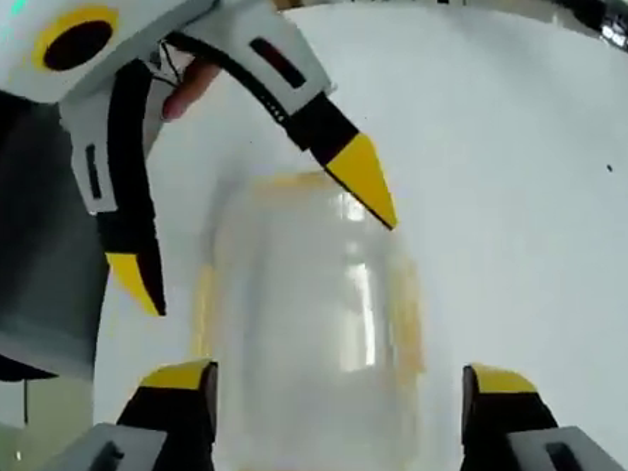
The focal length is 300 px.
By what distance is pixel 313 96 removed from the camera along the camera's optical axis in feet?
0.335

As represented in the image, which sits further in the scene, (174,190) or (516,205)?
(174,190)

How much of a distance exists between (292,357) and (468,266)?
15.4 cm

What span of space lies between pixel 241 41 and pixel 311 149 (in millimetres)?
50

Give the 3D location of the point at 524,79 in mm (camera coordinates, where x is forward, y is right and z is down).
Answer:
(319, 307, -233)

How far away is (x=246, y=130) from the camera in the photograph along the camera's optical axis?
330 mm

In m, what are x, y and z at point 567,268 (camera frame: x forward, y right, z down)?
(0.196, 0.225, 0.029)

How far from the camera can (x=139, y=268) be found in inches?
5.19

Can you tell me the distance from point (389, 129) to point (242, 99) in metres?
0.200

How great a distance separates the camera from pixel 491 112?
0.292 metres

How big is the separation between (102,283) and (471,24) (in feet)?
2.400

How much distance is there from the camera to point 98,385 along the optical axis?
0.213m

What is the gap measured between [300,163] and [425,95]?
178 millimetres

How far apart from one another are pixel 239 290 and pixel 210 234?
2.63 inches

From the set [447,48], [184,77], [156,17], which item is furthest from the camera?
[447,48]

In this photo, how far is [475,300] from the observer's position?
203mm

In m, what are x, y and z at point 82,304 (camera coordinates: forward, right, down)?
(0.255, -0.259, 0.076)

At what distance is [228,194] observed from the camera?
0.944 feet

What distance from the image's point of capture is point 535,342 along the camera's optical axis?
176 mm

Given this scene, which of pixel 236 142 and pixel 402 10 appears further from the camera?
pixel 402 10

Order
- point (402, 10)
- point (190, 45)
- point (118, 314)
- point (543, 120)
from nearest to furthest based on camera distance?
1. point (190, 45)
2. point (118, 314)
3. point (543, 120)
4. point (402, 10)

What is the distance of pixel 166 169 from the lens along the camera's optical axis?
326 mm

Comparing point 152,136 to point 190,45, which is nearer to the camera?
point 190,45
